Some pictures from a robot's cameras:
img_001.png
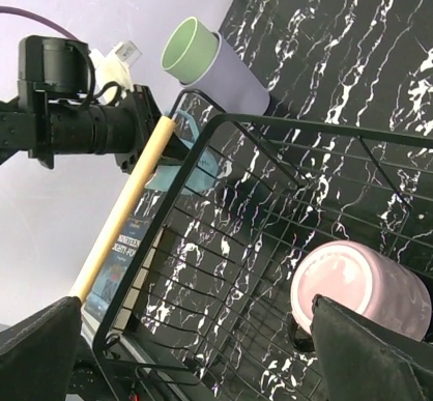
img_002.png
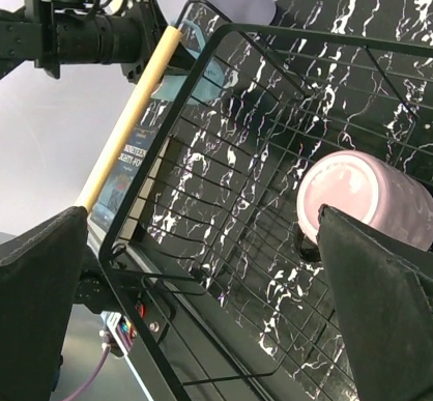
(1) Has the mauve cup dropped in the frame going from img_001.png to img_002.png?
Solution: No
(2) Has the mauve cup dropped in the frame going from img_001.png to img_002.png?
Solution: No
